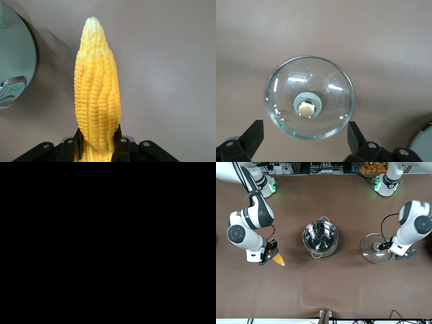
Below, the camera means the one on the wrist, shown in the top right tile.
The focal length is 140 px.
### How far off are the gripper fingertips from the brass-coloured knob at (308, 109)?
17.5 centimeters

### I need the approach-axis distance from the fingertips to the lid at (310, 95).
19.0 centimeters

